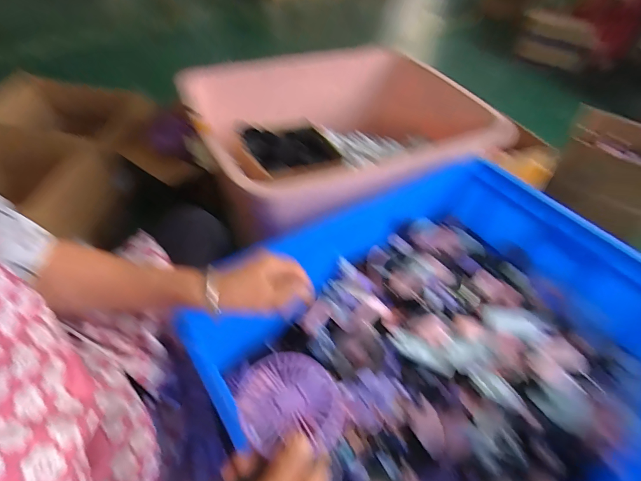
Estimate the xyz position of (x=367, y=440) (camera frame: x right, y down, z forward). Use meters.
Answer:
(0.075, 0.322, 0.582)

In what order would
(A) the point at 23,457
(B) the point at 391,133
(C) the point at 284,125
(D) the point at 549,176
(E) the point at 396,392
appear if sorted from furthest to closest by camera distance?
(D) the point at 549,176
(B) the point at 391,133
(C) the point at 284,125
(E) the point at 396,392
(A) the point at 23,457

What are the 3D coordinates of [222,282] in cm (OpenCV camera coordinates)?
(-10.3, 4.4, 38.2)

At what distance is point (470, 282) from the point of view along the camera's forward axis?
0.719 meters

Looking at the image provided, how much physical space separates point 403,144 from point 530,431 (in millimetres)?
734

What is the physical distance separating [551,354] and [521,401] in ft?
0.347

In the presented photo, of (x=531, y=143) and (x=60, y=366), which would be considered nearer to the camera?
(x=60, y=366)

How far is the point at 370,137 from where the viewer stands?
1048mm

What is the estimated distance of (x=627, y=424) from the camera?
0.566 m

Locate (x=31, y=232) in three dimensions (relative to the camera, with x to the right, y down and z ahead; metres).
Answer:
(-0.271, -0.007, 0.340)

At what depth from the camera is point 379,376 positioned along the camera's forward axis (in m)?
0.616

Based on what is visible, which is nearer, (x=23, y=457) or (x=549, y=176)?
(x=23, y=457)

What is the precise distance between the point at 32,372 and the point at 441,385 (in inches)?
21.98

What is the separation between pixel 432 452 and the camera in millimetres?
567

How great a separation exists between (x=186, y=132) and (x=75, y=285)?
0.528 meters

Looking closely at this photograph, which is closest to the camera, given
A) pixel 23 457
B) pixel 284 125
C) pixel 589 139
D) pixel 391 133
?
pixel 23 457

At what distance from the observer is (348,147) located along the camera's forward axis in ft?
3.284

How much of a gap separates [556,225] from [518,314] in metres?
0.197

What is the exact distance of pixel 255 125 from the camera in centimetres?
84.9

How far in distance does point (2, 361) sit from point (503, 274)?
797mm

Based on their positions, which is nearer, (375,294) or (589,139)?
(375,294)

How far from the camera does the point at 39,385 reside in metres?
0.246

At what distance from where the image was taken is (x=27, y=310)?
0.255 m
